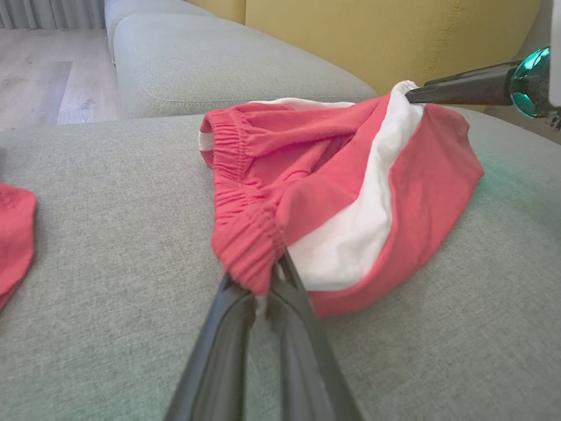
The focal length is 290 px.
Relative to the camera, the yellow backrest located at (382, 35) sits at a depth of 730 mm.
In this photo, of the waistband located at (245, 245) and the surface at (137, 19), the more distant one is the surface at (137, 19).
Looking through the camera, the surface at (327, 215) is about 130 mm away.
